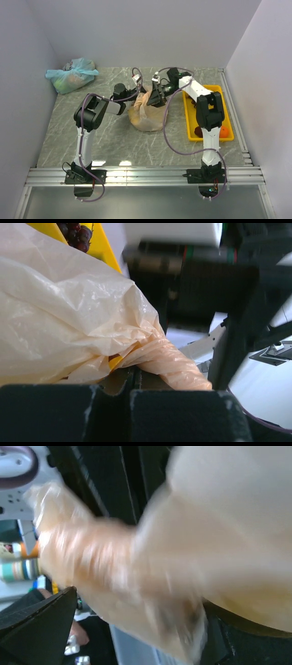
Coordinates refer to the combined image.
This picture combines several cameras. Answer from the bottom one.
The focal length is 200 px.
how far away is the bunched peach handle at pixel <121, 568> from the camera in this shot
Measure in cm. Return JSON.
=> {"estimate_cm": 8.8}
